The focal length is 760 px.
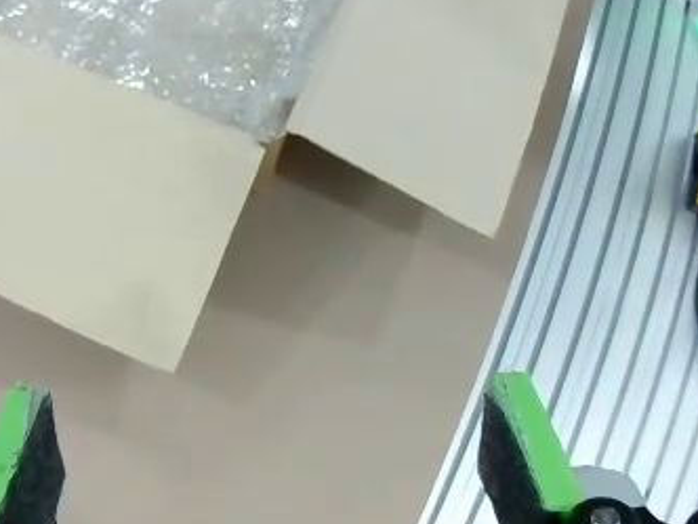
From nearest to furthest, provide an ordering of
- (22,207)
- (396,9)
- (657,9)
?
(22,207) < (396,9) < (657,9)

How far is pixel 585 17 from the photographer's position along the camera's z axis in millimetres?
533

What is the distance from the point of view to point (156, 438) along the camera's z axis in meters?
0.422

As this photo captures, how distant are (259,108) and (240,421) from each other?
0.188 meters

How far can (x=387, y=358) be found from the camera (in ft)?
1.494

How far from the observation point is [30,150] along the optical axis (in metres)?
0.360

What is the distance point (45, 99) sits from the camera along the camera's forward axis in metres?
0.357

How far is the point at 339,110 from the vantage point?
375mm

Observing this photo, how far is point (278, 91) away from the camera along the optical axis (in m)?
0.458

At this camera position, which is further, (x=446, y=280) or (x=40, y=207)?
(x=446, y=280)

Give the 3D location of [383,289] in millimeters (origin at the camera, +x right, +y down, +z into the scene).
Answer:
(21, 17, 463)

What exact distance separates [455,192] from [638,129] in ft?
1.255

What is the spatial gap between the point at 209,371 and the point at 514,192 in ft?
0.738

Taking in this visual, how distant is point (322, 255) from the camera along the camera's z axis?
0.460 meters

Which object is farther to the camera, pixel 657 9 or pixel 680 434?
pixel 657 9

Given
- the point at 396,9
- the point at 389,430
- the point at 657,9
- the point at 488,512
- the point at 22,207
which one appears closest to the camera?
the point at 22,207

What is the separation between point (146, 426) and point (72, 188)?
146 mm

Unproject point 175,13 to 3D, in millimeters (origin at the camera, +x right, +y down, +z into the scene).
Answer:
(-111, -160, 465)

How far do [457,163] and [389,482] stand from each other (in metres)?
0.190

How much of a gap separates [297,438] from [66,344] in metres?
0.146

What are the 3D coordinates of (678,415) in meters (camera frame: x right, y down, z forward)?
(0.298, 0.142, 0.639)

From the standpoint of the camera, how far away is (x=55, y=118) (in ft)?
1.176

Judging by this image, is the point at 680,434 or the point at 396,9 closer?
the point at 396,9
